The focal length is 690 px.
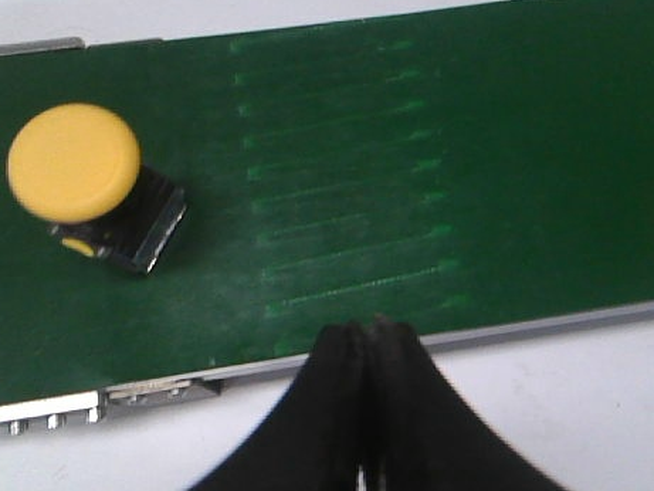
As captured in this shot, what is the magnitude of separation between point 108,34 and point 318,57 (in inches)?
5.65

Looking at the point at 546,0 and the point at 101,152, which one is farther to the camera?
the point at 546,0

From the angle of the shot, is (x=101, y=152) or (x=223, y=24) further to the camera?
(x=223, y=24)

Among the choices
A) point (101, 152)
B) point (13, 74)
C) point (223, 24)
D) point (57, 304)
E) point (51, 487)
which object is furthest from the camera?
point (223, 24)

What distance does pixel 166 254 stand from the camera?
0.282 m

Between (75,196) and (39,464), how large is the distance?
0.165 m

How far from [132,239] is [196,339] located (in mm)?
46

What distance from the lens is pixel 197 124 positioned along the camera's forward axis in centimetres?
29.7

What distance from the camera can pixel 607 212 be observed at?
286mm

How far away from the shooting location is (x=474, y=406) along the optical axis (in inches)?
13.19

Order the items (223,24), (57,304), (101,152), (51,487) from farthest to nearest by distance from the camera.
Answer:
1. (223,24)
2. (51,487)
3. (57,304)
4. (101,152)

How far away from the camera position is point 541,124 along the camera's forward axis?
297 mm

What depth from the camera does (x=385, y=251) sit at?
282 mm

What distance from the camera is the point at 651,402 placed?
1.097ft

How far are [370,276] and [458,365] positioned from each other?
89mm

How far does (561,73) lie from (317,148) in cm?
11.5

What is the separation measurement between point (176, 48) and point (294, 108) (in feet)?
0.192

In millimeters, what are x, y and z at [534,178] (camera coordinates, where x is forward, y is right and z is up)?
(290, 88, 29)

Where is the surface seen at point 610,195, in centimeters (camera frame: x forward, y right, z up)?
(28.8, 12.0, 2.1)

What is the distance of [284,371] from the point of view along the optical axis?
0.340 metres

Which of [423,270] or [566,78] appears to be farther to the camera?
[566,78]

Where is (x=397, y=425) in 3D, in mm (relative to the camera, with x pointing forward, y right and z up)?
(88, 9, -22)

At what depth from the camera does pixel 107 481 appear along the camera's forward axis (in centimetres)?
32.7
